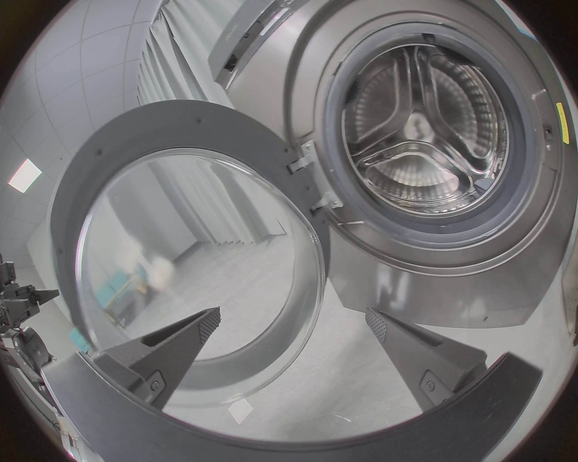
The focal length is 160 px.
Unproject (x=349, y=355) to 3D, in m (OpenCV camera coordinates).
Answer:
(0.178, 0.369, 0.375)

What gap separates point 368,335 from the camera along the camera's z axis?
39.9cm

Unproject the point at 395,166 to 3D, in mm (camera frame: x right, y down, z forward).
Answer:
(321, -197, 401)

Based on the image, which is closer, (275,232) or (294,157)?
(294,157)

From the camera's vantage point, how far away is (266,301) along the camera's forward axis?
0.781m

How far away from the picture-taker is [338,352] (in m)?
0.396

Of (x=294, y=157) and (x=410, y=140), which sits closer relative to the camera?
(x=294, y=157)

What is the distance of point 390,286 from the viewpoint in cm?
30.8

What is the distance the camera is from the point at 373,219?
0.257 m

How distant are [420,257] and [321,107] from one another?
296 millimetres

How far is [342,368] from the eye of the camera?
349mm

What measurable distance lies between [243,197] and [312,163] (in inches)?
43.82

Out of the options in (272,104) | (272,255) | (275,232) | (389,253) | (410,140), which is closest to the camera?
(272,104)

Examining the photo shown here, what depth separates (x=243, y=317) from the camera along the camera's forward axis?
746 mm

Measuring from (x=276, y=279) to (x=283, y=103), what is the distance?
0.852 metres

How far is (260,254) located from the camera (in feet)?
4.278

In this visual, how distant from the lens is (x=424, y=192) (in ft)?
1.149

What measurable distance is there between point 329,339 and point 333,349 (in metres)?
0.042

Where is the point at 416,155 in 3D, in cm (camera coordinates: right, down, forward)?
(36.4, -21.7, 34.8)

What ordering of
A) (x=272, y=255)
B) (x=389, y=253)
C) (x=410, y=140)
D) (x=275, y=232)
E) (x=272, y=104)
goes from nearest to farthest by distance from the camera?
(x=272, y=104) < (x=389, y=253) < (x=410, y=140) < (x=272, y=255) < (x=275, y=232)

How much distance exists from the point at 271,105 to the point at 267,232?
1232mm

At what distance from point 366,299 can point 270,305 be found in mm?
504

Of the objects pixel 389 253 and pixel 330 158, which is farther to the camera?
pixel 389 253
